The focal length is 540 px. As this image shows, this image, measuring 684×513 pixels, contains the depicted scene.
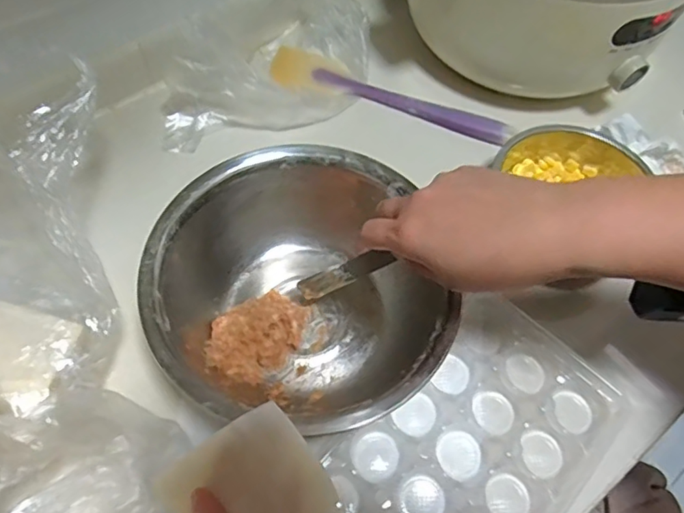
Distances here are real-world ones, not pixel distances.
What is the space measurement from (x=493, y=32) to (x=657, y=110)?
8.41 inches

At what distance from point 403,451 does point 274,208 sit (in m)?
0.214

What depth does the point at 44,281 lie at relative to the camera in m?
0.383

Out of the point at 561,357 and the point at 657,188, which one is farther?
the point at 561,357

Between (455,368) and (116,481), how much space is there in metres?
0.262

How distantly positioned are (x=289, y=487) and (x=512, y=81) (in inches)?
17.42

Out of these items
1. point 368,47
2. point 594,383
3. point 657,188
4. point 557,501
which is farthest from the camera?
point 368,47

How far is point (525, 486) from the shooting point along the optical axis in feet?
1.260

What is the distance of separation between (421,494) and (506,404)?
96 millimetres

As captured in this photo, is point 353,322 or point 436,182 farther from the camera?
point 353,322

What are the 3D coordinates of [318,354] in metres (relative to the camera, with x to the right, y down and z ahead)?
(-0.019, 0.078, 0.425)

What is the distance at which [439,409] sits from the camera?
0.406 meters

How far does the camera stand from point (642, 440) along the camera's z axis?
402mm

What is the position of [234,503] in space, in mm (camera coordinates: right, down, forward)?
(-58, 133, 286)

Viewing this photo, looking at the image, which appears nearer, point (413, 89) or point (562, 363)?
point (562, 363)

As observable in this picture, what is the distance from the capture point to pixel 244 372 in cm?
40.2

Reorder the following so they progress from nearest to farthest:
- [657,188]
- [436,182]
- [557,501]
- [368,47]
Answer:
[657,188] → [436,182] → [557,501] → [368,47]

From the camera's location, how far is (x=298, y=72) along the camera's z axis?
0.568m

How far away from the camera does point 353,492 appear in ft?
1.234

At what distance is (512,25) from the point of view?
0.482 meters

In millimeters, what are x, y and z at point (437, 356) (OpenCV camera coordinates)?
(61, 64, 343)

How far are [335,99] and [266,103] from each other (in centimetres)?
8.9

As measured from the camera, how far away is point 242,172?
41.3cm
